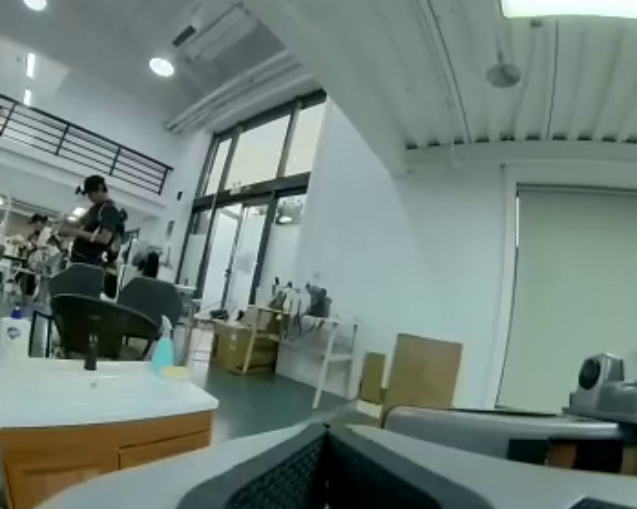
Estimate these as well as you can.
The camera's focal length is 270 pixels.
Input: what is distance of pixel column 564, row 230 to the camera
Round it. Write numbers in words.
Output: Seven feet.
Input: Now find how far pixel column 365, row 400 is from the cabinet seen at column 88, row 446. Round it. Write numbers in words. Write 'none' for anything that's not in the picture.
Output: Eight feet.
Input: Estimate the camera's range to pixel column 245, row 97. Round it. Write numbers in words.
Output: Seventeen feet.
